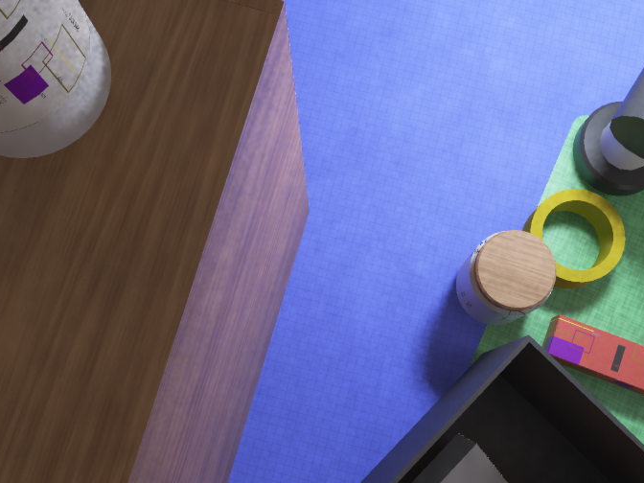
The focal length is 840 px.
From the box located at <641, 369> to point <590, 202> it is 182 mm.
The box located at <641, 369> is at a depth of 863 mm.
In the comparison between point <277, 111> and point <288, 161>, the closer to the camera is point <277, 111>.
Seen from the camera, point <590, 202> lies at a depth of 888 mm.
